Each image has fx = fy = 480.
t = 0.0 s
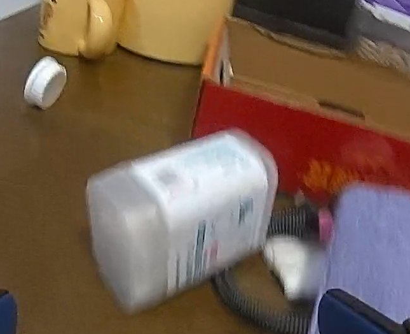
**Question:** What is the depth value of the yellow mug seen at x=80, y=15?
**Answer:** 0.481 meters.

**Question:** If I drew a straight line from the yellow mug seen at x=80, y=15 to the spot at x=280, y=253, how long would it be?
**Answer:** 0.345 meters.

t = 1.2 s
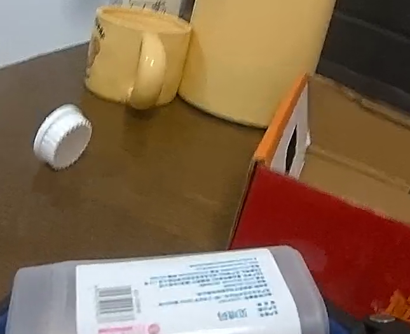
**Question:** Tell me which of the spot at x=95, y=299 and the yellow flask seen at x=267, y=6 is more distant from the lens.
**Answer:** The yellow flask seen at x=267, y=6.

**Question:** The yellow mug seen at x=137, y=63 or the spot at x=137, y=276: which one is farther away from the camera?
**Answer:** The yellow mug seen at x=137, y=63.

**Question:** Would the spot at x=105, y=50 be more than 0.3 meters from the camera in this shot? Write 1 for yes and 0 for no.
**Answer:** 1

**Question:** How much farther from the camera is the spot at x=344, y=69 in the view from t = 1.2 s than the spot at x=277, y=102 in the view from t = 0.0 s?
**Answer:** 0.238 meters.

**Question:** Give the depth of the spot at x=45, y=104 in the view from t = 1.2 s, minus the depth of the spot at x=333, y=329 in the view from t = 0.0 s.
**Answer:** 0.272 meters.

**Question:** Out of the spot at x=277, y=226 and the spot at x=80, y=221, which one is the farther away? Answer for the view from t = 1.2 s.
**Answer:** The spot at x=80, y=221.

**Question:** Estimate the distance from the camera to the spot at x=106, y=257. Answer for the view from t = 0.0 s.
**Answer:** 0.213 meters.

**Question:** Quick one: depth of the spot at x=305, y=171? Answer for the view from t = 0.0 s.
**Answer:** 0.339 meters.

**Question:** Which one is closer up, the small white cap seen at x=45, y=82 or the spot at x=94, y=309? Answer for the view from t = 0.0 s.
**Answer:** The spot at x=94, y=309.

